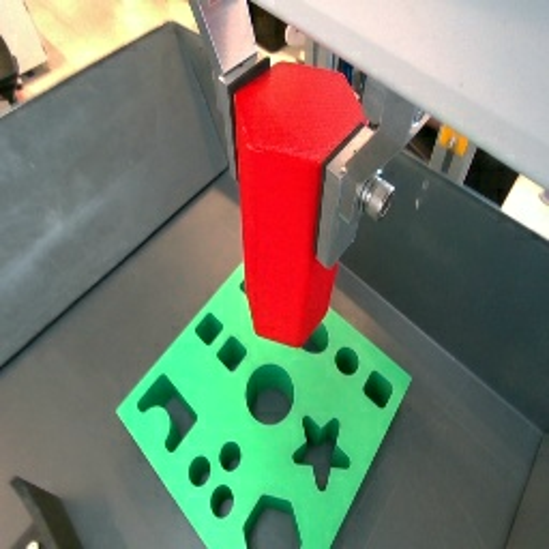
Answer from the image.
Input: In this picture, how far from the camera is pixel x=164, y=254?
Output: roughly 20.7 in
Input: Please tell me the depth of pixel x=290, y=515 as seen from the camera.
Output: roughly 13.8 in
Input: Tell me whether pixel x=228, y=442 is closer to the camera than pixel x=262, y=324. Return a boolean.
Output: false
